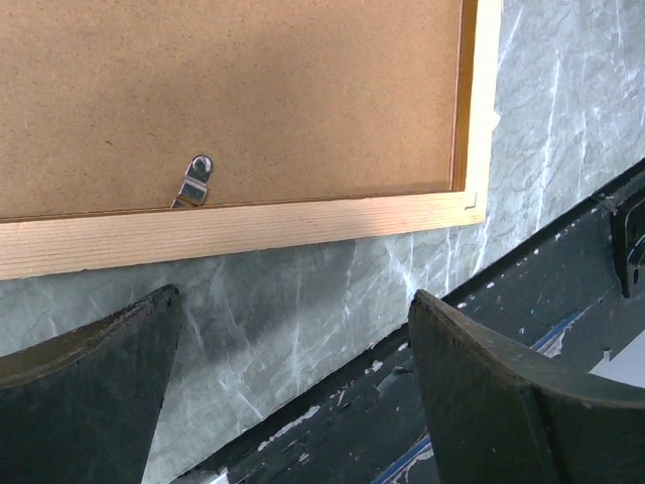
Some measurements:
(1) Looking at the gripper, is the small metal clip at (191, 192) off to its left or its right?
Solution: left
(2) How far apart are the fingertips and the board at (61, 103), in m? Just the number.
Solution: 0.089
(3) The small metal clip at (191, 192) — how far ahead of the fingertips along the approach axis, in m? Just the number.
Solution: 0.018
